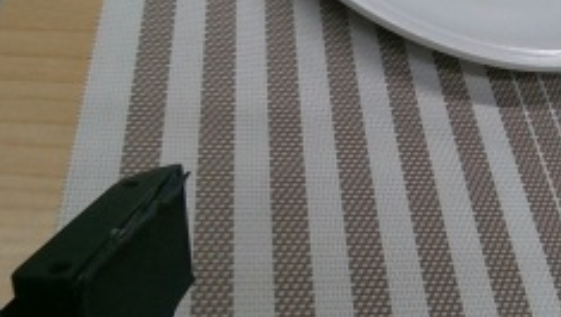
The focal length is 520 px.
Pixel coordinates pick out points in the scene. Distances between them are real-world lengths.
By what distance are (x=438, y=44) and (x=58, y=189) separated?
13.3 cm

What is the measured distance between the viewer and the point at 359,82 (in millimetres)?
194

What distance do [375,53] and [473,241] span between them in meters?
0.084

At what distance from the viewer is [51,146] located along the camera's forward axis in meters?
0.165

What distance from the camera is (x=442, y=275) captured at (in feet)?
0.509

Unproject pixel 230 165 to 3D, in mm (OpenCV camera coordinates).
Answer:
(-15, 2, 168)

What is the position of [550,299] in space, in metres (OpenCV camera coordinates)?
(0.086, 0.045, 0.154)

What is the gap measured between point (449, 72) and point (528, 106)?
3.5 centimetres

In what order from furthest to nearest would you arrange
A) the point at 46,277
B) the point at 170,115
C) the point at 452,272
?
the point at 170,115 > the point at 452,272 > the point at 46,277

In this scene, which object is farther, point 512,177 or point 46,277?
point 512,177

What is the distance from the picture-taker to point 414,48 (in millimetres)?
207

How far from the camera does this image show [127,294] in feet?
0.249

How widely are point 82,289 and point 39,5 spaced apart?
0.522 feet

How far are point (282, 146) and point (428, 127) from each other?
0.055 m

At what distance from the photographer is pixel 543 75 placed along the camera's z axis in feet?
0.687

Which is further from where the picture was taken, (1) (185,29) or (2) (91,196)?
(1) (185,29)

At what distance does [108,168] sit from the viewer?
163 millimetres

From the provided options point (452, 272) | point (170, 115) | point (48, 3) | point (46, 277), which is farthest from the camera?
point (48, 3)

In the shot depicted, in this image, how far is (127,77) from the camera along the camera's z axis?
18.2 cm

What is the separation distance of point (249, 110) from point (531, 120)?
110mm

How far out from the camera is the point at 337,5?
0.705ft

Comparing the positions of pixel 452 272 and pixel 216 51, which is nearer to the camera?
pixel 452 272

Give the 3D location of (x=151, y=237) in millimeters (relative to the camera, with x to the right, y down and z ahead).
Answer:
(-19, 12, 83)
